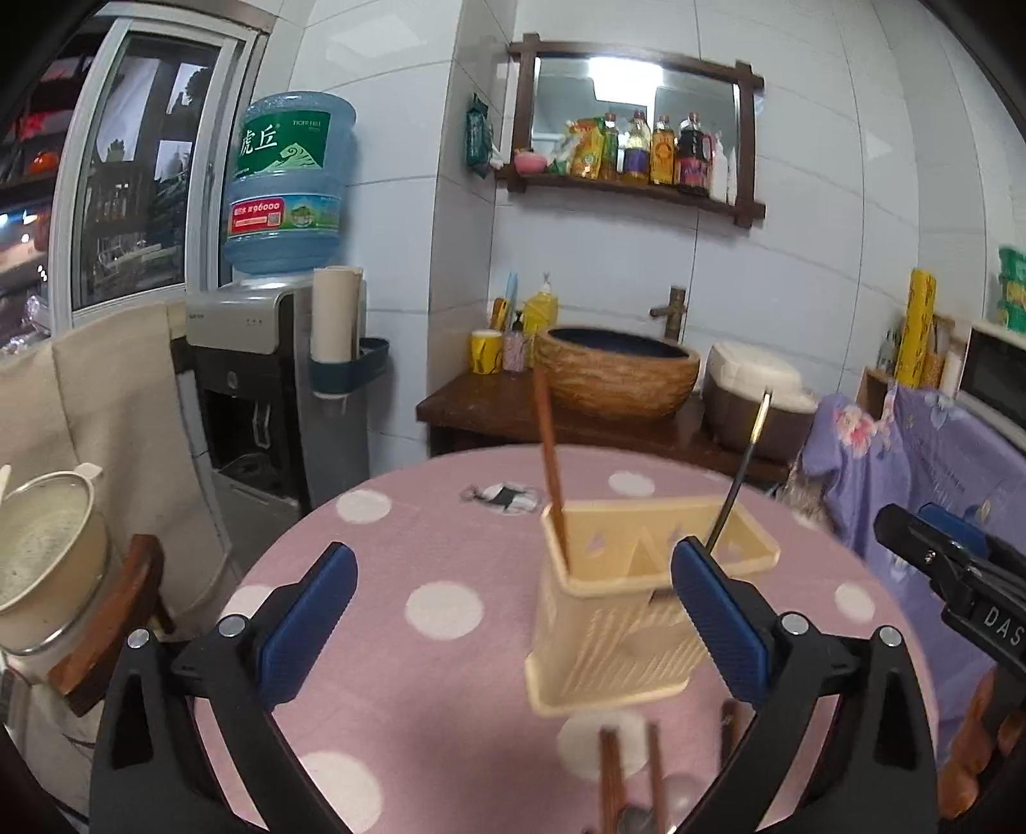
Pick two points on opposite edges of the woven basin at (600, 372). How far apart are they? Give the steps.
True span ≈ 33.6 cm
Opposite edges: (536, 361), (692, 388)
Span in pixels = √((692 − 536)² + (388 − 361)²) = 158 px
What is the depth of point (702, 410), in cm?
89.9
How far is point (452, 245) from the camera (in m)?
0.825
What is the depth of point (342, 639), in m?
0.282
